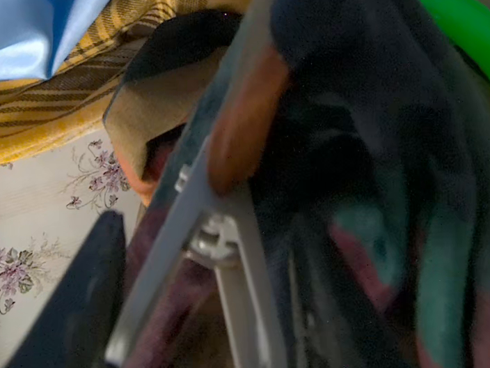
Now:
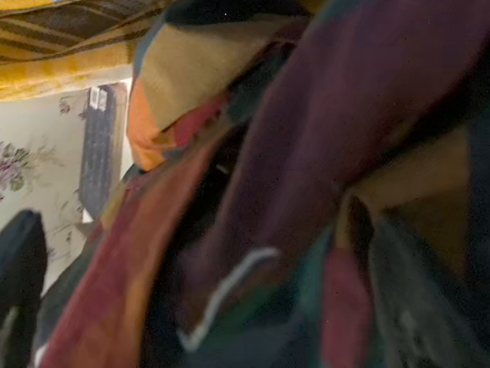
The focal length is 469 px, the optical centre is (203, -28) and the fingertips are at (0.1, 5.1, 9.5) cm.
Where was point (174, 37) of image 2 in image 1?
[130, 93]
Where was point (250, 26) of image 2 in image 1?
[198, 69]
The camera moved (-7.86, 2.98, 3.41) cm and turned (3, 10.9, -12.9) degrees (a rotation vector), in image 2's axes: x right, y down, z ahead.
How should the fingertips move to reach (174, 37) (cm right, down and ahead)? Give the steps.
Same point in image 1: (130, 93)
Lens distortion: small
With the camera's turn undone = (130, 93) rotated by (-3, -10.9, 12.9) degrees = (3, 96)
Disparity in x = 3 - 174 = -171 px
Pixels from centre = 3 - 203 = -200 px
Depth = (focal length · move right - pixels from centre · move ahead) / disparity = (469 · (-7.86) - (-200) · 3.41) / (-171) = (-3686.34 - (-682)) / (-171) = -3004.34 / (-171) = 17.6 cm
Right of the camera = (x - centre x) · depth / focal length = (174 - 203) · 17.6 / 469 = -1.1 cm
Down from the camera = (y - centre y) · depth / focal length = (37 - (-28)) · 17.6 / 469 = 2.4 cm
Offset = (right, down, depth) - fingertips = (-1.1, 2.4, 17.6) - (0.1, 5.1, 9.5) = (-1.2, -2.7, 8.1) cm
Would the fingertips close on that exact spot? no
